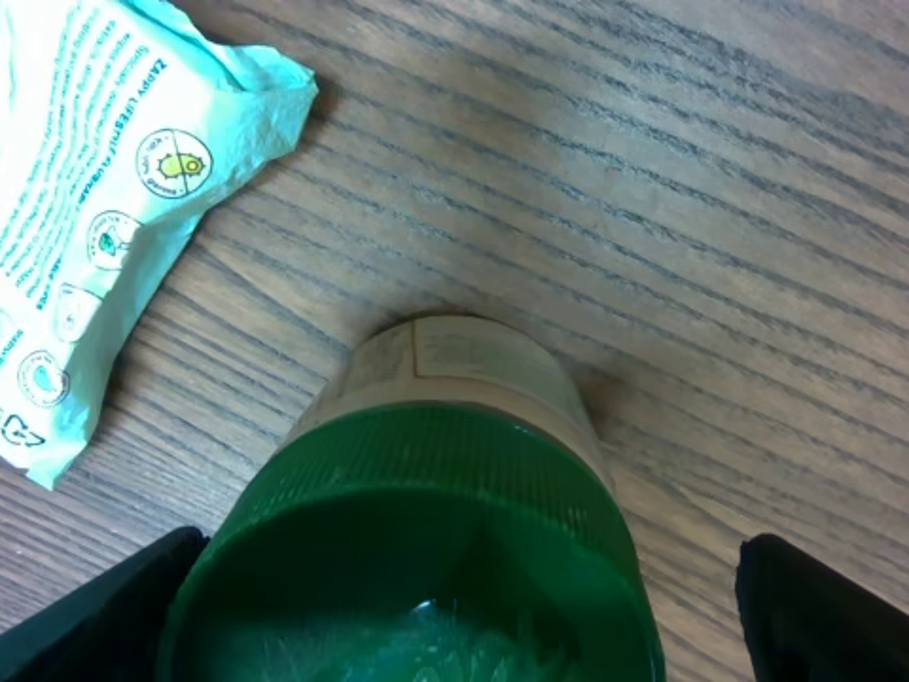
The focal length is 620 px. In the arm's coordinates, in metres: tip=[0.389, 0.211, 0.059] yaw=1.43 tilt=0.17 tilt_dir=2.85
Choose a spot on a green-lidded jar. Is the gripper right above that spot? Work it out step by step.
Green-lidded jar: at (419, 557)
Going straight down, the gripper lands at: (487, 409)
Error right in the image ≈ -0.008 m
Error up in the image ≈ 0.018 m, ignoring height (the point only appears below the landing spot because of the viewpoint)
Image right, in the arm's axes = (cos(yaw), sin(yaw)) = (cos(1.43), sin(1.43)) = (0.140, 0.990)
Image up, in the arm's axes = (-sin(yaw), cos(yaw)) = (-0.990, 0.140)
Move = error right · image right + error up · image up = -0.008 · (0.140, 0.990) + 0.018 · (-0.990, 0.140) = (-0.019, -0.005) m
New position = tip + move = (0.389, 0.211) + (-0.019, -0.005) = (0.370, 0.206) m
Length of the move = √((-0.019)² + (-0.005)²) = 0.01965 m
Lined up (within 0.02 m)? 0.01965 < 0.02, so yes
